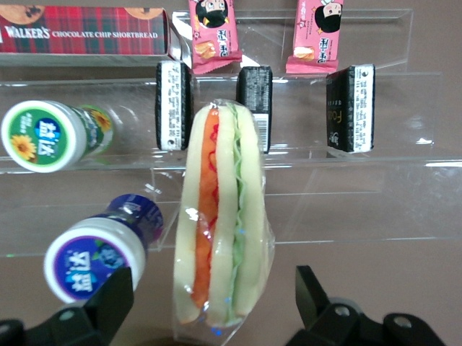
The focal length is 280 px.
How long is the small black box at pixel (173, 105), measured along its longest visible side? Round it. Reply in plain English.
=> I make the small black box at pixel (173, 105) about 7 centimetres.
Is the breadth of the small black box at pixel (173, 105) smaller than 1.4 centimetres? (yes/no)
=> no
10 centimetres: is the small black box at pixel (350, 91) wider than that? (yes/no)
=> no
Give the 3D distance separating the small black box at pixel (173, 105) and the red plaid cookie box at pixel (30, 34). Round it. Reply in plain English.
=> Just about 15 centimetres.
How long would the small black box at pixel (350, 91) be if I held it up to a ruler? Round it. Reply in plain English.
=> Looks like 7 centimetres.
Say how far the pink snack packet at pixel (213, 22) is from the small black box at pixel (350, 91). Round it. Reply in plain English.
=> It comes to 16 centimetres.
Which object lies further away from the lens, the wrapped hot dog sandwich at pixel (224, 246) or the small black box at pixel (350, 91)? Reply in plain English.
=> The small black box is more distant.
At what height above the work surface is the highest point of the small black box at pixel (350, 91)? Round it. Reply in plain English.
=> It reaches 15 centimetres.
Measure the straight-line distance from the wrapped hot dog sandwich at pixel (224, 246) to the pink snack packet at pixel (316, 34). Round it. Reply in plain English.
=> Roughly 25 centimetres in a straight line.
